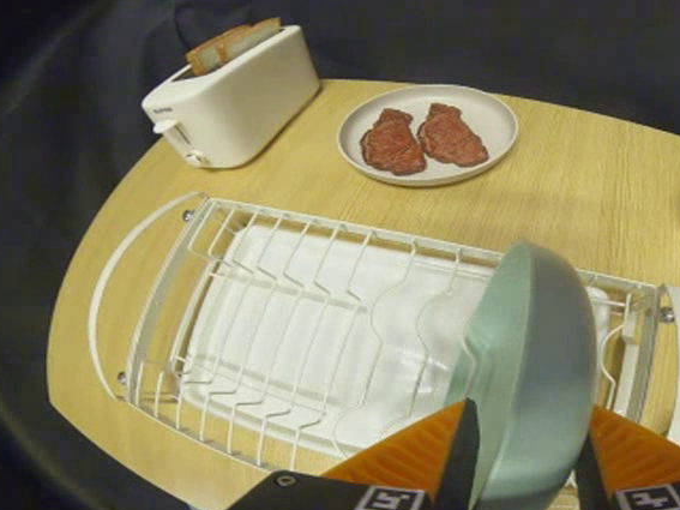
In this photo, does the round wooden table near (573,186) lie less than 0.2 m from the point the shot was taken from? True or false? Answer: false
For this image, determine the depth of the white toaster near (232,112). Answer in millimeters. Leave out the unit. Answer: 416
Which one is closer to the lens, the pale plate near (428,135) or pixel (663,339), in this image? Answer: pixel (663,339)
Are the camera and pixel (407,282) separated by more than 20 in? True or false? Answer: false
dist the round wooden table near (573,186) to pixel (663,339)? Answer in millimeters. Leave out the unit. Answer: 182
